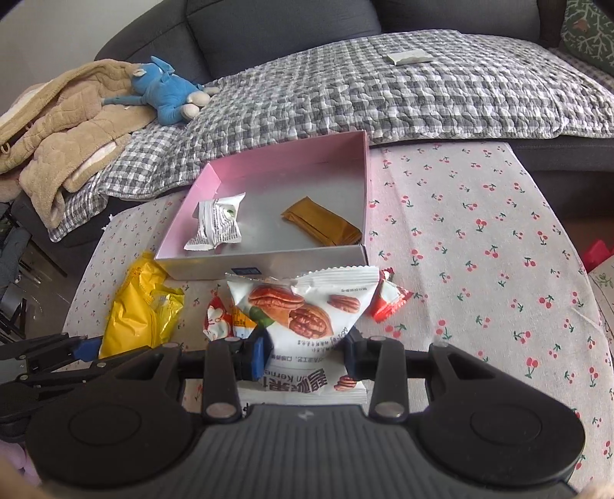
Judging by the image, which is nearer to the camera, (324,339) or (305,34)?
(324,339)

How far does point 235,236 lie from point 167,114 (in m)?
0.558

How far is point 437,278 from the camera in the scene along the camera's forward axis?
0.248 m

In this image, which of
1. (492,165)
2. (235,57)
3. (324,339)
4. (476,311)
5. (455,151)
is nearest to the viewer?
(324,339)

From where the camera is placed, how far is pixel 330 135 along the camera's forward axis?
0.359 m

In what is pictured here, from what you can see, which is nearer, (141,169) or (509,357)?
(509,357)

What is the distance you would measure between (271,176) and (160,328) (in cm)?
26.6

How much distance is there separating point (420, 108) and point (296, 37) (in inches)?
22.05

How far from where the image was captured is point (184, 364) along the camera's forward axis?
0.084 meters

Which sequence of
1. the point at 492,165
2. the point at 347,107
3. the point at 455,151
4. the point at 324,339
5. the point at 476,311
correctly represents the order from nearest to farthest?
the point at 324,339
the point at 476,311
the point at 492,165
the point at 455,151
the point at 347,107

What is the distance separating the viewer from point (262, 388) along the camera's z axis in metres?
0.119

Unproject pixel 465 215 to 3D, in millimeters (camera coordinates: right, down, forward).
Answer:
(177, -50, 277)

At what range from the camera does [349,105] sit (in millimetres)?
377

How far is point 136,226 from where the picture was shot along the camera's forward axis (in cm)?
48.1

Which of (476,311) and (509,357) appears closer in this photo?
(509,357)

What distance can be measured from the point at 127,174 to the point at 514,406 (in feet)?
2.292

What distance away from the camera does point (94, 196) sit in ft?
1.889

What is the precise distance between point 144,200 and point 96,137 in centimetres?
35.2

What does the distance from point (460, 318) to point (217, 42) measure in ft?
3.130

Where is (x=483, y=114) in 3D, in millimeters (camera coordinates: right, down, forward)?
(262, -215, 318)

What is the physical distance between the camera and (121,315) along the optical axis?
0.590ft

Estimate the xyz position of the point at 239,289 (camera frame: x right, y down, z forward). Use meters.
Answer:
(-0.030, 0.013, 0.130)

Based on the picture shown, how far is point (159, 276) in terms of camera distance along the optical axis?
0.352 m
